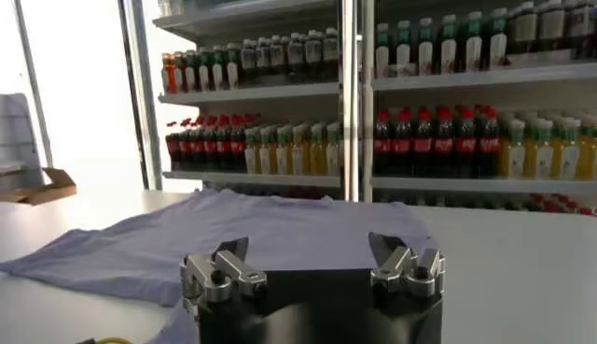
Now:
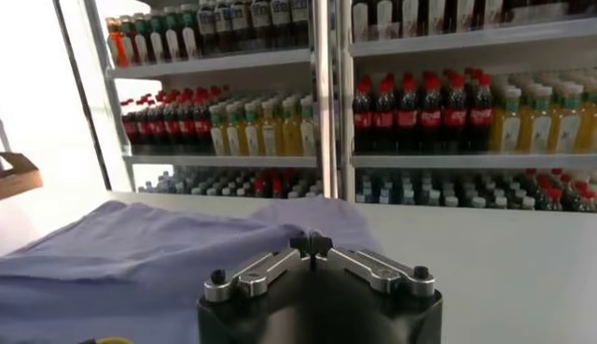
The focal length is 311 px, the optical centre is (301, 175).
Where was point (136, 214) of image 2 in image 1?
[196, 207]
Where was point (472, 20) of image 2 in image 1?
[479, 62]
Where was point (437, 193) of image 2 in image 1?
hidden
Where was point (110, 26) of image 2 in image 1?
[164, 60]
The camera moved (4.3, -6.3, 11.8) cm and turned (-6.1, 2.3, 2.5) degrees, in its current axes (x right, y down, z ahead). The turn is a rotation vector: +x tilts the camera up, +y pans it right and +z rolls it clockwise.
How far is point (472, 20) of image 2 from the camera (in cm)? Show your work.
Same point in image 1: (479, 62)
Lens distortion: small
With the camera's turn undone = (479, 62) rotated by (6.1, -2.3, -2.5) degrees = (465, 18)
Disparity in x = 465 - 472 = -7 px, too small to triangulate
Estimated depth ≈ 88.7 cm
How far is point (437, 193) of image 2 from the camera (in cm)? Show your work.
Same point in image 1: hidden, so can't triangulate
Estimated depth ≈ 102.6 cm
